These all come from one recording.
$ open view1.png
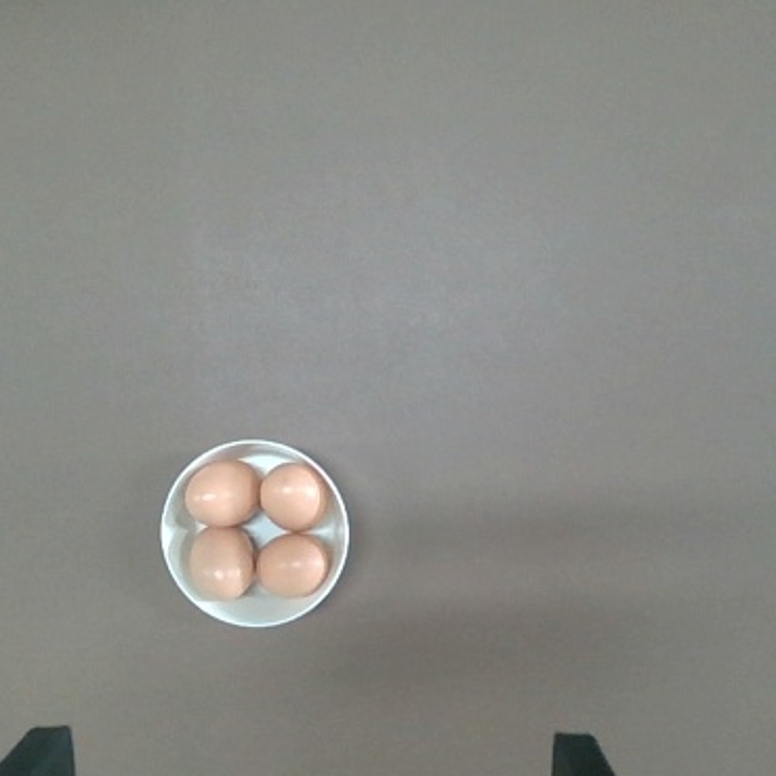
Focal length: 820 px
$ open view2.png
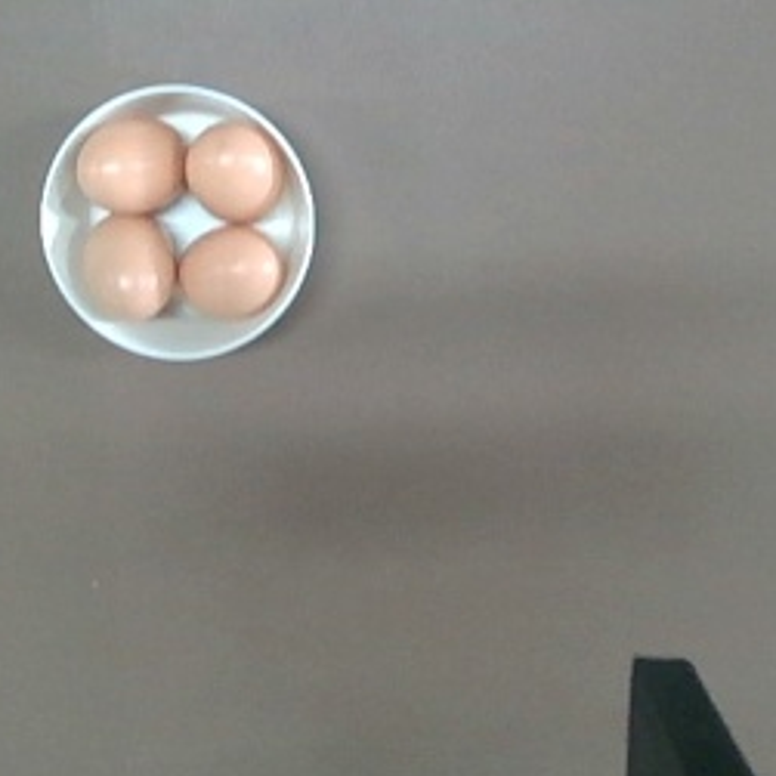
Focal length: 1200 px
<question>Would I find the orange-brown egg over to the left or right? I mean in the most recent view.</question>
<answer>Left</answer>
